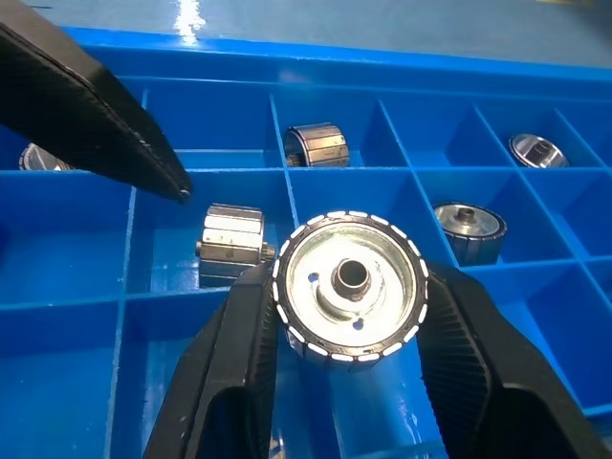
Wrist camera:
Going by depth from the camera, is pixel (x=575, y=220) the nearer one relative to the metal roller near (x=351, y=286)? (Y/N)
N

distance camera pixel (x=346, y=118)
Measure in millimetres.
about 183 mm

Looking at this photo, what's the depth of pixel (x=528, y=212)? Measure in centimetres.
about 17 cm

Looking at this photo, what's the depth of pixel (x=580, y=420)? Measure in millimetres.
about 56 mm

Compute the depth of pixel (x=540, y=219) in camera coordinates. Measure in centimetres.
about 17 cm

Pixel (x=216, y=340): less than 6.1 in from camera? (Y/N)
Y

